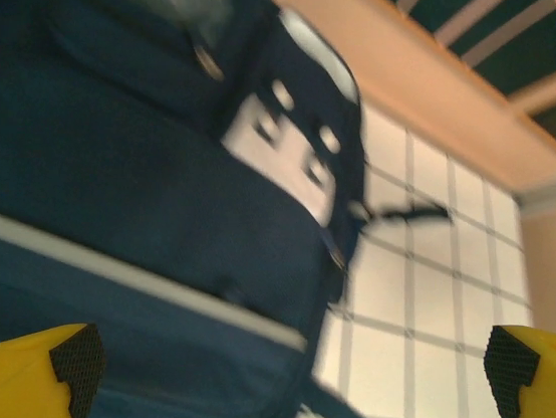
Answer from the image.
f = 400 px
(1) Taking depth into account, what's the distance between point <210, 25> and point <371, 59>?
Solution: Roughly 28.8 cm.
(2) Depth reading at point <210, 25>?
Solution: Roughly 31.3 cm.
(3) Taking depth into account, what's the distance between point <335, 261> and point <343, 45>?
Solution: Roughly 32.3 cm.
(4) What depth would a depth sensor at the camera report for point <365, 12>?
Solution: Roughly 47.0 cm.
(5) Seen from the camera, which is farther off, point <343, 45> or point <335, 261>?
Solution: Point <343, 45>.
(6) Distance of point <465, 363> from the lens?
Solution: Roughly 52.2 cm.
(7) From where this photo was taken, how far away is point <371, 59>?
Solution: Roughly 53.0 cm.
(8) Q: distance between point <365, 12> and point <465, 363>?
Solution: Roughly 46.8 cm.
